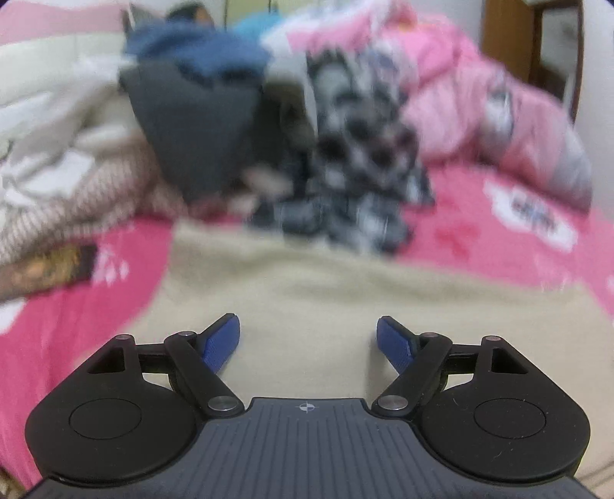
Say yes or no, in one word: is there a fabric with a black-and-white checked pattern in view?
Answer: Yes
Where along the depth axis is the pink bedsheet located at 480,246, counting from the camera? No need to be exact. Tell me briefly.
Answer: It's 35 cm away.
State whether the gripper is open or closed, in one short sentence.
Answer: The gripper is open.
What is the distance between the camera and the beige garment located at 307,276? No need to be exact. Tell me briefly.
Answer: That's 20 cm.
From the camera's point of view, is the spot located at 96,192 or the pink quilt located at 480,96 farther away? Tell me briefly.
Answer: The farther one is the pink quilt.
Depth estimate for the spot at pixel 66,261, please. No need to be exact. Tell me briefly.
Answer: Roughly 24 cm from the viewpoint.
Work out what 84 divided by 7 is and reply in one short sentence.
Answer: 84 divided by 7 is 12.
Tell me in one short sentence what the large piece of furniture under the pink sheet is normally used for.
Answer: It is normally used for sleeping or resting on.
